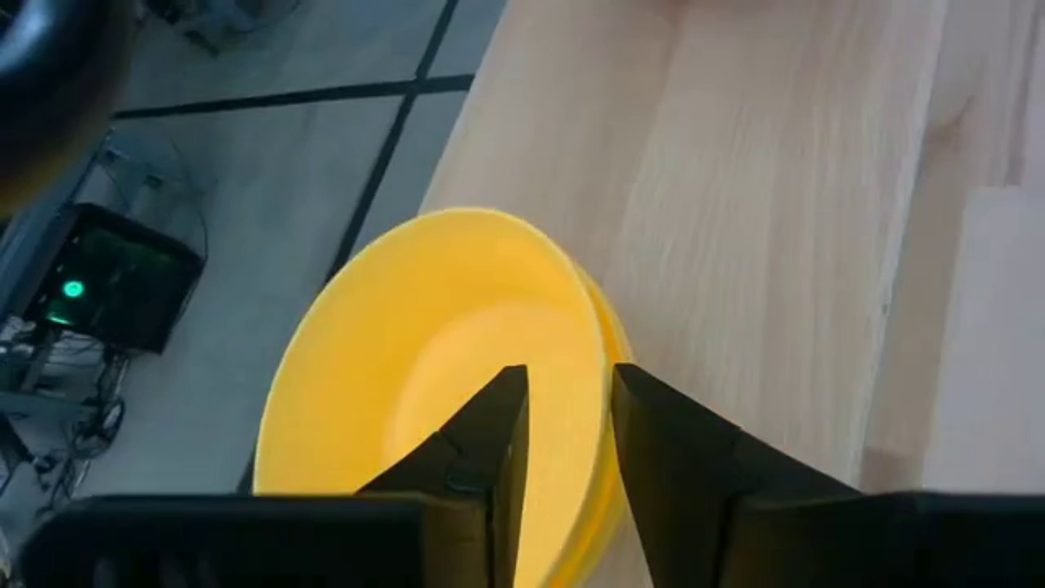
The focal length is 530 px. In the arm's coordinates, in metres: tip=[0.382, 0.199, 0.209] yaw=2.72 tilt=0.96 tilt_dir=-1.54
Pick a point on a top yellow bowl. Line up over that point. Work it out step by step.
Top yellow bowl: pixel (426, 376)
Where the gripper would land: (678, 447)
Error right in the image ≈ -0.075 m
Error up in the image ≈ 0.027 m
Image right, in the arm's axes = (cos(yaw), sin(yaw)) = (cos(2.72), sin(2.72)) = (-0.912, 0.409)
Image up, in the arm's axes = (-sin(yaw), cos(yaw)) = (-0.409, -0.912)
Move = error right × image right + error up × image up = -0.075 × (-0.912, 0.409) + 0.027 × (-0.409, -0.912) = (0.057, -0.055) m
New position = tip + move = (0.382, 0.199) + (0.057, -0.055) = (0.439, 0.144) m
Length of the move = √(0.057² + (-0.055)²) = 0.079 m
Lined up before moving (within 0.02 m)? 0.079 ≥ 0.02, so no
